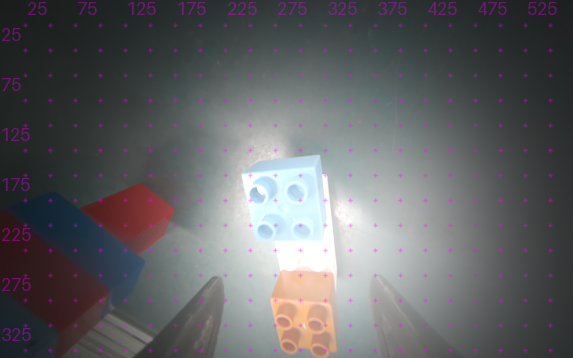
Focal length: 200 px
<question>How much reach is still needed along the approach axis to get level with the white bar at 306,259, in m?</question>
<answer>0.017 m.</answer>
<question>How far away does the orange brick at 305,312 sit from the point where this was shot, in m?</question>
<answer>0.100 m.</answer>
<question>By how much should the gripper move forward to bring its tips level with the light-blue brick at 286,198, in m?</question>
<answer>0.008 m.</answer>
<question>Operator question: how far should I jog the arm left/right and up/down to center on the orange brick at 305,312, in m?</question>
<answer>0.008 m to the right, 0.013 m down.</answer>
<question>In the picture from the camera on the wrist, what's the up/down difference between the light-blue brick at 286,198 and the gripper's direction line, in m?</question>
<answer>0.043 m up.</answer>
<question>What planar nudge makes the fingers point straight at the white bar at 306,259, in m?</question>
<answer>0.009 m to the right, 0.001 m up.</answer>
